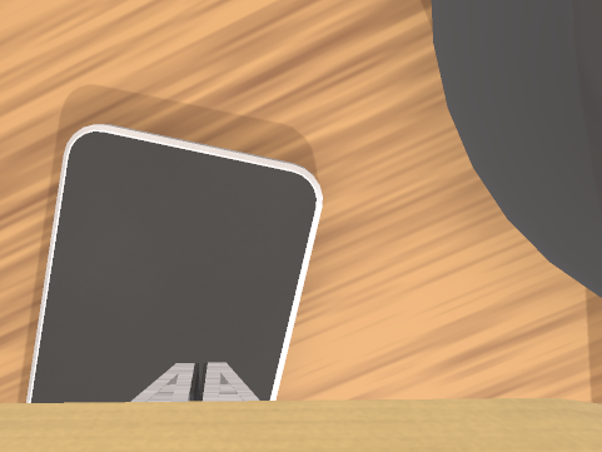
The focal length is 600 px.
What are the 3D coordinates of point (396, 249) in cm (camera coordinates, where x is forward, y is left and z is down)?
(19.0, -2.9, 0.7)

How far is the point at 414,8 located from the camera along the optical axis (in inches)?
6.92

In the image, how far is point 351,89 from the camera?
0.588 feet

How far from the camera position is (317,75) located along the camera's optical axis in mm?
178

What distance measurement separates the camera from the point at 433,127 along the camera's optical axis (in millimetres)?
183

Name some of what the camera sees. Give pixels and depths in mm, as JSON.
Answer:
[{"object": "phone", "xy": [169, 266], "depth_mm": 178}]

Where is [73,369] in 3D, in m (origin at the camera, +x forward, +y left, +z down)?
(0.183, 0.071, 0.045)

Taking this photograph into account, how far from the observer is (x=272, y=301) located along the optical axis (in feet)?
0.598

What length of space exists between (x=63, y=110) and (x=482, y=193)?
0.129 meters

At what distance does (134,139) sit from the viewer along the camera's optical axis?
6.68 inches

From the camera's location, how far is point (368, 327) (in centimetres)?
19.5

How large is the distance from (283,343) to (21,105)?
0.108 m

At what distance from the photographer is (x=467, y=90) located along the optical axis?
163mm
